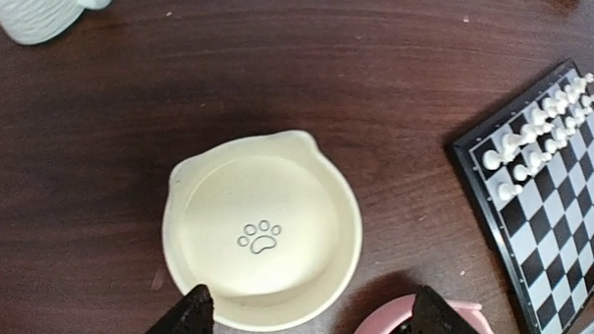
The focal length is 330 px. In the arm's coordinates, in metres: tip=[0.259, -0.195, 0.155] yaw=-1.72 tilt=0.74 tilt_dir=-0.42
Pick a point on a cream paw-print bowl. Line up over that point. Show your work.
Cream paw-print bowl: at (263, 226)
Where the gripper would land: (267, 261)
Gap right in the picture ≈ -0.004 m
Gap up in the picture ≈ 0.025 m
Picture right, in the arm's axes = (cos(yaw), sin(yaw)) = (cos(-1.72), sin(-1.72)) = (-0.149, -0.989)
Picture up, in the arm's axes = (-sin(yaw), cos(yaw)) = (0.989, -0.149)
Move = gap right × picture right + gap up × picture up = -0.004 × (-0.149, -0.989) + 0.025 × (0.989, -0.149) = (0.025, 0.000) m
New position = tip + move = (0.259, -0.195) + (0.025, 0.000) = (0.284, -0.195) m
Distance to move = √(0.025² + 0.000²) = 0.025 m
Lined up before moving (within 0.02 m)? 0.025 ≥ 0.02, so no
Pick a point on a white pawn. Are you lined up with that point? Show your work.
White pawn: at (508, 192)
Where the gripper would land: (267, 261)
Gap right in the picture ≈ 0.213 m
Gap up in the picture ≈ 0.048 m
Picture right, in the arm's axes = (cos(yaw), sin(yaw)) = (cos(-1.72), sin(-1.72)) = (-0.149, -0.989)
Picture up, in the arm's axes = (-sin(yaw), cos(yaw)) = (0.989, -0.149)
Move = gap right × picture right + gap up × picture up = 0.213 × (-0.149, -0.989) + 0.048 × (0.989, -0.149) = (0.016, -0.218) m
New position = tip + move = (0.259, -0.195) + (0.016, -0.218) = (0.275, -0.413) m
Distance to move = √(0.016² + (-0.218)²) = 0.219 m
Lined up (within 0.02 m)? 0.219 ≥ 0.02, so no
